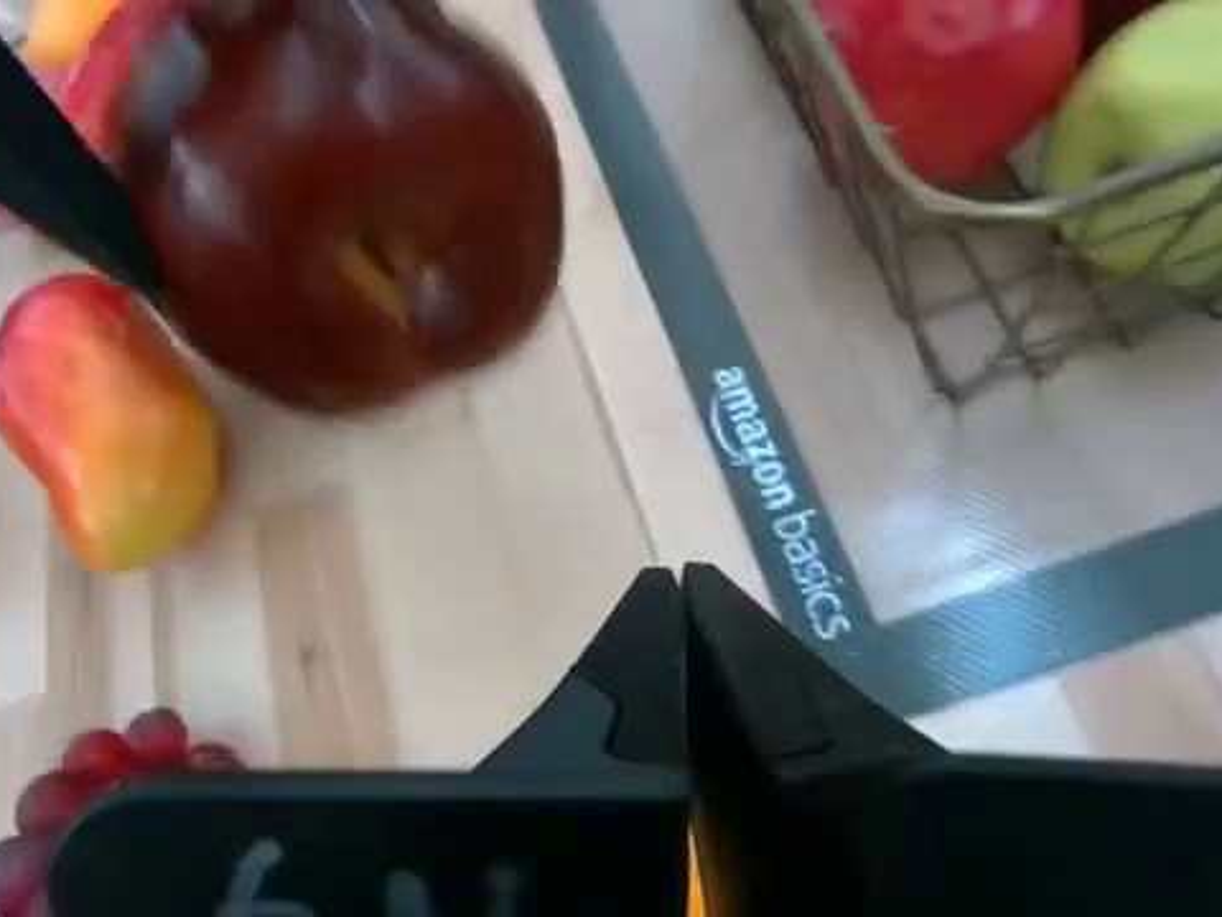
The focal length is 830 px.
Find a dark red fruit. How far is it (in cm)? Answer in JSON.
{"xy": [100, 755], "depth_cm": 24.2}
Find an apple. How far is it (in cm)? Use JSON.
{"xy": [1215, 62], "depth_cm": 19.0}
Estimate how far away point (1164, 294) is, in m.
0.24
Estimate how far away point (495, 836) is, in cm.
3.4
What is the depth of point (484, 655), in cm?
25.3
